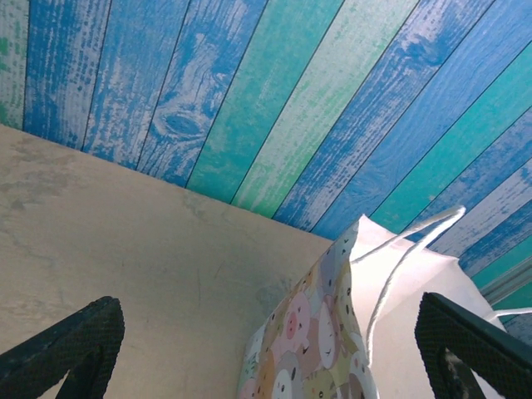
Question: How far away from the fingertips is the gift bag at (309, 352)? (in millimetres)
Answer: 191

